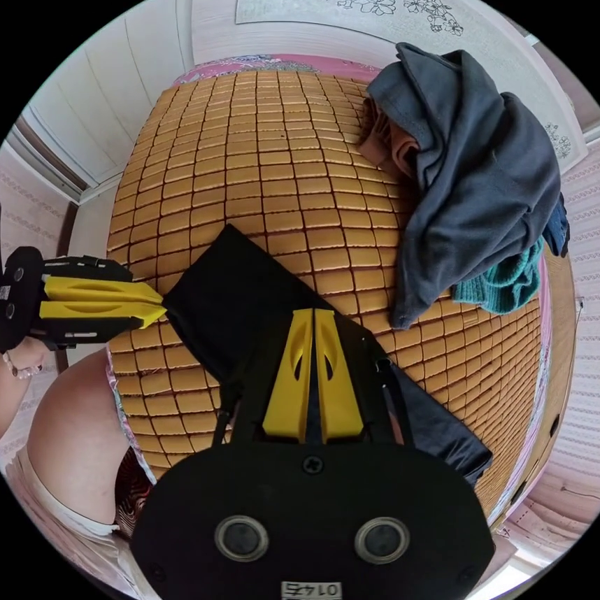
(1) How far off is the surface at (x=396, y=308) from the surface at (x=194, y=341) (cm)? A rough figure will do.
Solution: 18 centimeters
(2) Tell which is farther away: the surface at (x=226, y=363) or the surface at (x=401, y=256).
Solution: the surface at (x=401, y=256)
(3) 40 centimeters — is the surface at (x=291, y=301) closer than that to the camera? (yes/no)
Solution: yes
